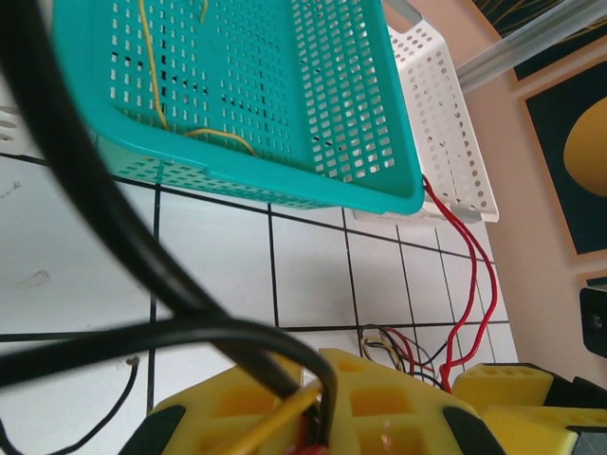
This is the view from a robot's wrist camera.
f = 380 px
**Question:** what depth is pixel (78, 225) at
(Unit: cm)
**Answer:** 22.3 cm

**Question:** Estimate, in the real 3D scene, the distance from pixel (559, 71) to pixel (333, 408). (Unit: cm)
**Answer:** 83.3 cm

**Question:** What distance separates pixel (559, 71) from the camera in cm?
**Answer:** 67.7 cm

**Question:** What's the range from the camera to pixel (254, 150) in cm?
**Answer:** 33.6 cm

